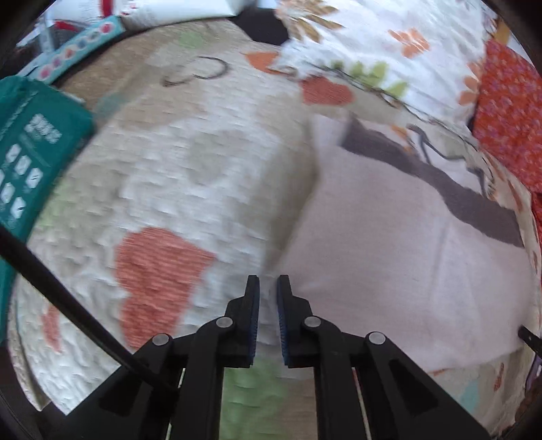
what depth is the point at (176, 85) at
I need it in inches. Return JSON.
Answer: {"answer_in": 8.8}
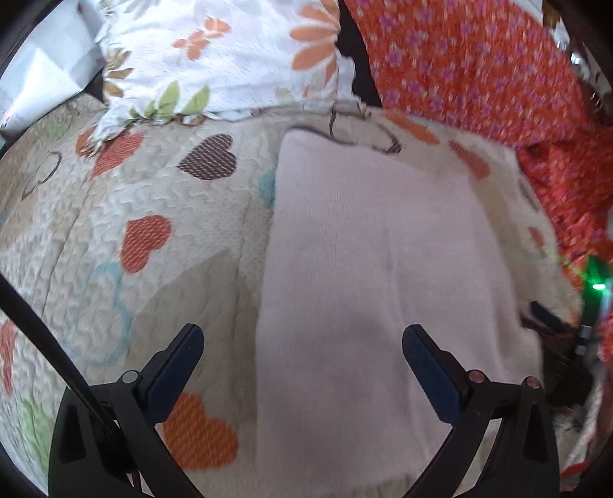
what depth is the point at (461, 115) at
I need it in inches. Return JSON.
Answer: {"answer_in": 13.7}
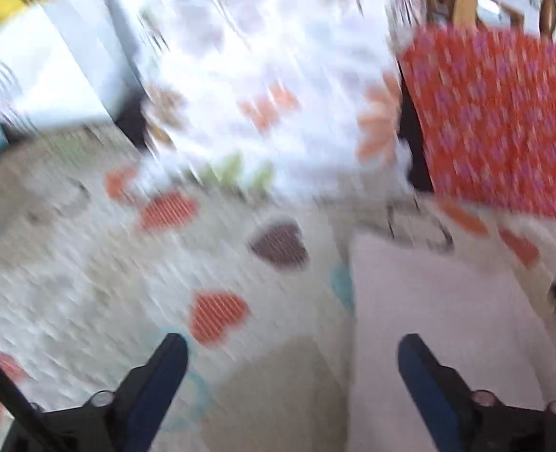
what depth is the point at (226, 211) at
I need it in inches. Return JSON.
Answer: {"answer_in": 15.8}
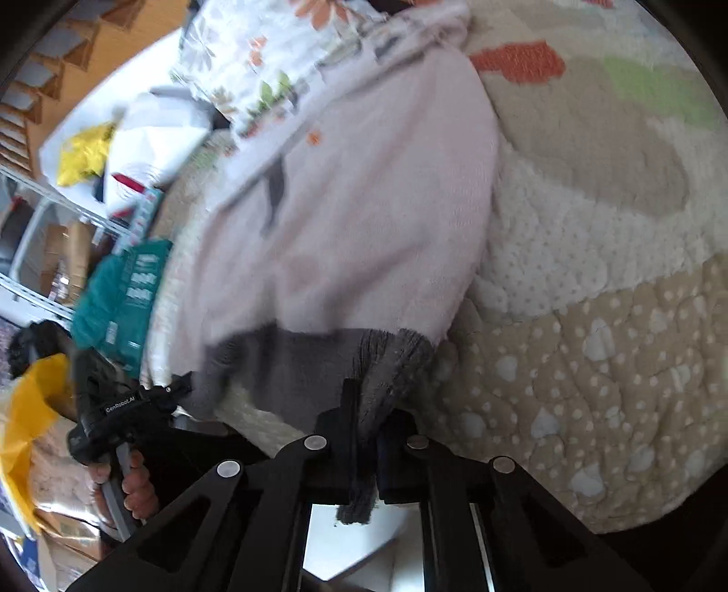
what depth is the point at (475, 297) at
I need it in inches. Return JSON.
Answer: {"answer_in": 4.3}
